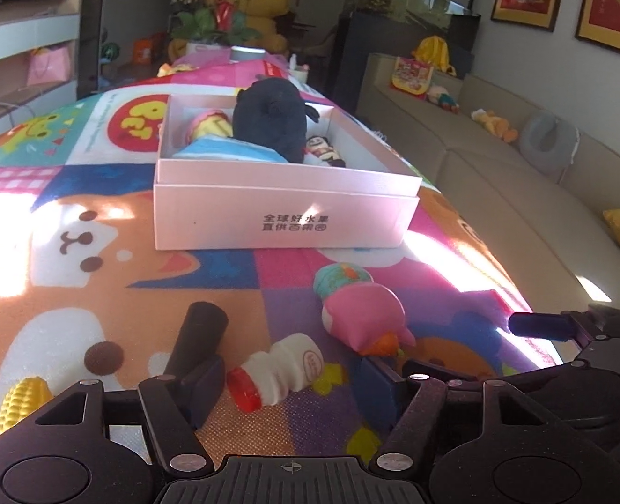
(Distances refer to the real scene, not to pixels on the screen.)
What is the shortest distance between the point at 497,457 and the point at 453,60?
2756mm

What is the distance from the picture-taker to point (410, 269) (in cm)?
28.0

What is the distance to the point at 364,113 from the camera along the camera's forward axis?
7.052 feet

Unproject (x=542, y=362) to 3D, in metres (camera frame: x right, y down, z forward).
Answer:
(0.184, 0.082, 0.221)

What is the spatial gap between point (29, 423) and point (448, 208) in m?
0.45

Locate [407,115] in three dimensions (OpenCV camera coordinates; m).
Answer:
(0.464, -0.646, 1.534)

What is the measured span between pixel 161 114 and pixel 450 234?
1.237 feet

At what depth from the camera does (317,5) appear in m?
4.67

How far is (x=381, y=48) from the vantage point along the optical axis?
210.6 cm

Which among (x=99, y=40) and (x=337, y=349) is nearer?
(x=337, y=349)

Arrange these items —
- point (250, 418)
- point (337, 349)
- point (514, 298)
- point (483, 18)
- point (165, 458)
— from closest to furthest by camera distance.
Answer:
1. point (165, 458)
2. point (250, 418)
3. point (337, 349)
4. point (514, 298)
5. point (483, 18)

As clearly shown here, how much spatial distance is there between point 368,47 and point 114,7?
9.011ft

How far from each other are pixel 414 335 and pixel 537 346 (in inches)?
4.74

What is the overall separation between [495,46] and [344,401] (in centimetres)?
272.7

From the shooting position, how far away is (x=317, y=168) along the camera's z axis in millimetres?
233

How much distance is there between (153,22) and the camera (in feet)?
12.07

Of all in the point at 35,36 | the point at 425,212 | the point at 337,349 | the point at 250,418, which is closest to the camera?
the point at 250,418

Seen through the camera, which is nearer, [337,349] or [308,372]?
[308,372]

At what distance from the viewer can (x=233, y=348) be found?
18.2 cm

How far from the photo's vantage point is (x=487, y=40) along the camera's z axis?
2018 millimetres

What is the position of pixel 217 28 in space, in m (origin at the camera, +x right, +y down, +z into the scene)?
(-0.363, -0.931, 1.200)

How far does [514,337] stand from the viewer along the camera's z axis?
9.39 inches

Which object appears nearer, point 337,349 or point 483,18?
point 337,349
